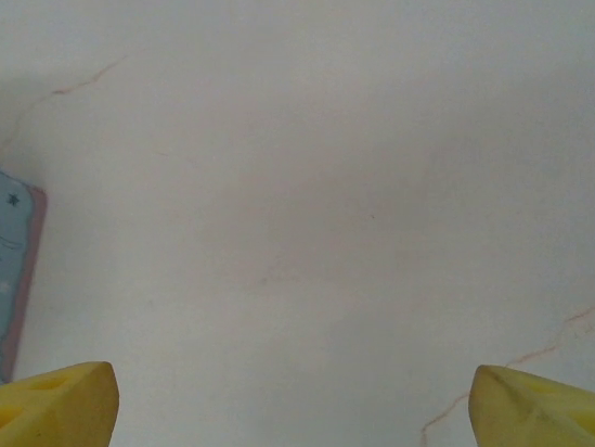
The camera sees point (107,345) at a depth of 19.8 centimeters.
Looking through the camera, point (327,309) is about 18.8 centimeters away.
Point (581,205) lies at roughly 18.5 centimeters from the camera.
